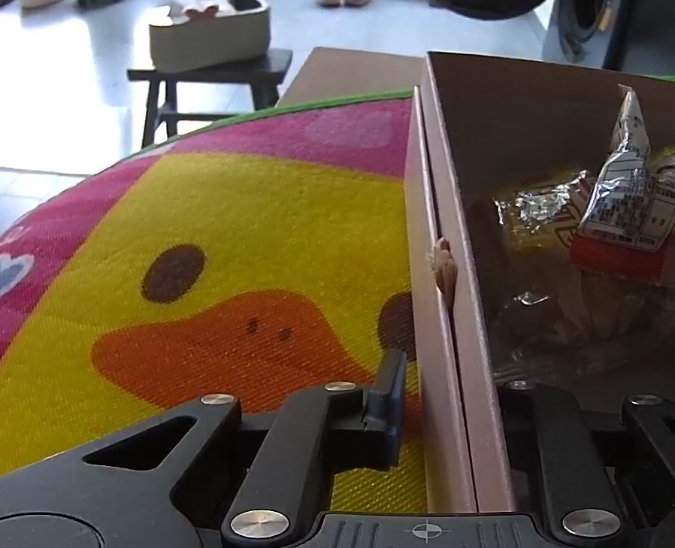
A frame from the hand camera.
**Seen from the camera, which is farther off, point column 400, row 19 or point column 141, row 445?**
point column 400, row 19

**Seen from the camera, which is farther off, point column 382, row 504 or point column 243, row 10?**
point column 243, row 10

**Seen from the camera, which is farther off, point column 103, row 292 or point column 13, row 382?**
point column 103, row 292

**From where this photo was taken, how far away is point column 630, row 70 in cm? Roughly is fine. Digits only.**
107

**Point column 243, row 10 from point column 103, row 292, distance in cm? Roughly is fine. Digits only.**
99

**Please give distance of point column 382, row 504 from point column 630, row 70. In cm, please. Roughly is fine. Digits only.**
123

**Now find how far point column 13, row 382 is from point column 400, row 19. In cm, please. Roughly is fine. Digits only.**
210

